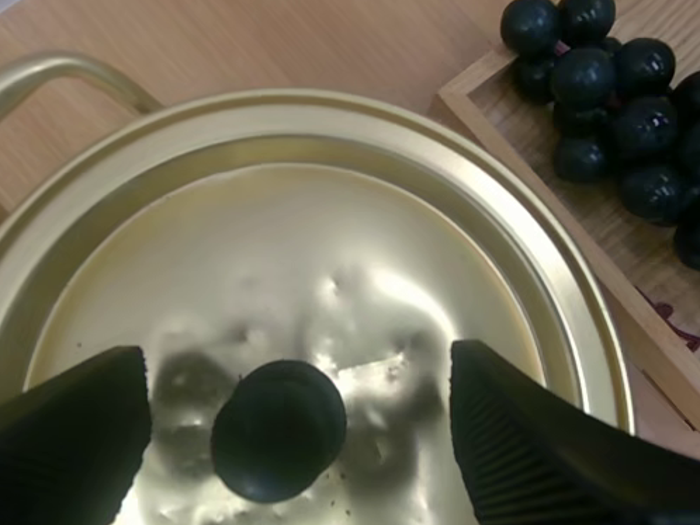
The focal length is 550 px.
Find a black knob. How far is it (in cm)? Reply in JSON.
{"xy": [277, 428], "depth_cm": 10.5}
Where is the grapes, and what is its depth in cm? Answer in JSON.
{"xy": [661, 141], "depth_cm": 17.5}
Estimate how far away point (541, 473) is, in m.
0.073
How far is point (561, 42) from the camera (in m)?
0.196
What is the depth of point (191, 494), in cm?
12.7
